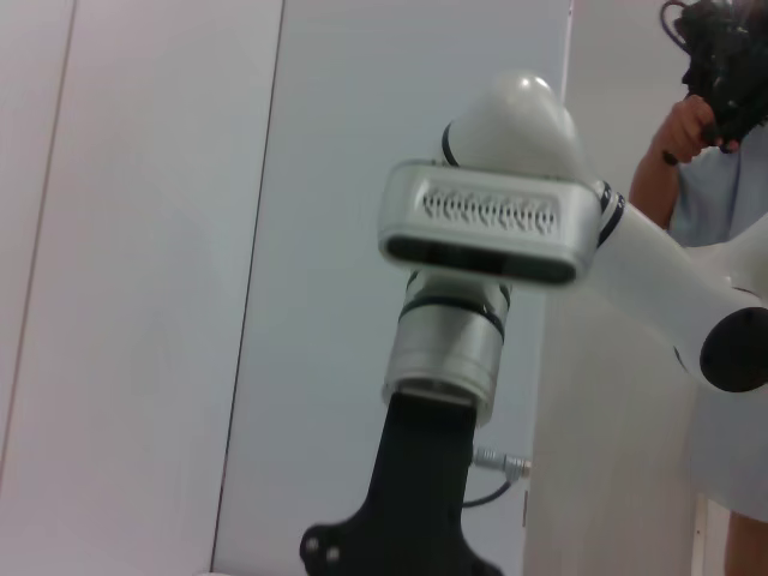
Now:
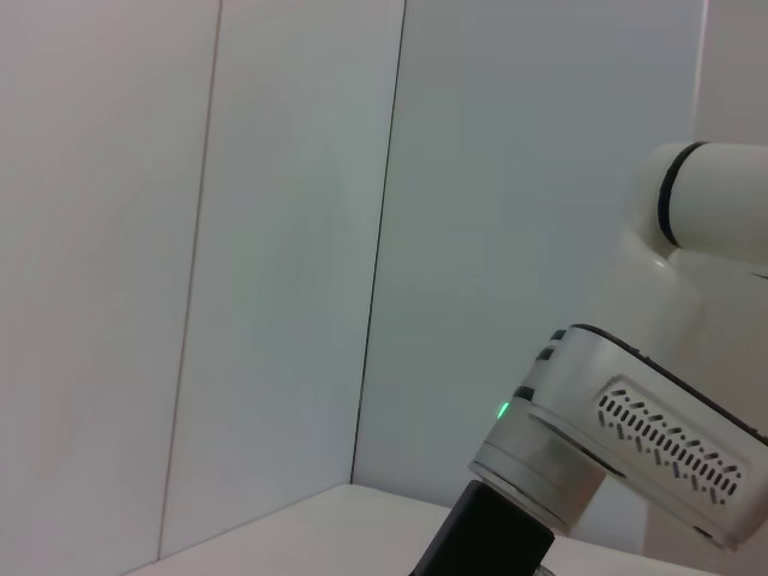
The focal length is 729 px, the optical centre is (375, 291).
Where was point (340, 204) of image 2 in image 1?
[203, 264]
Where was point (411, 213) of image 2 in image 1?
[281, 274]
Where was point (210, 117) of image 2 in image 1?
[51, 164]
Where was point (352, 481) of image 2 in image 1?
[212, 569]
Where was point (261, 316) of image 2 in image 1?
[107, 385]
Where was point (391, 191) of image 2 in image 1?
[261, 252]
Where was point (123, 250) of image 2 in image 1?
out of view
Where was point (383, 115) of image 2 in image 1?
[252, 174]
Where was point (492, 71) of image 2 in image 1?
[364, 135]
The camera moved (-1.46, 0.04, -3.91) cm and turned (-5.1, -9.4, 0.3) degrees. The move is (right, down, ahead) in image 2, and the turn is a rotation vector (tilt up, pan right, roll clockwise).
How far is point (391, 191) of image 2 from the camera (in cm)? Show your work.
In image 1: (261, 252)
Lens distortion: small
With the camera's turn undone = (261, 252) rotated by (5.1, 9.4, -0.3) degrees = (381, 187)
Parallax in x = 381 − 391 = -10 px
Pixels from centre = 381 − 375 = 6 px
Depth = (focal length × move right − pixels from centre × move ahead) ÷ parallax = (729 × (-1.46) − 6 × (-3.91)) ÷ (-10) = (-1064.34 − (-23.46)) ÷ (-10) = -1040.88 ÷ (-10) = 104.1 cm
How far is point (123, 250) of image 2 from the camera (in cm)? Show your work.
In image 1: out of view, so can't triangulate
Estimated depth ≈ 58.7 cm
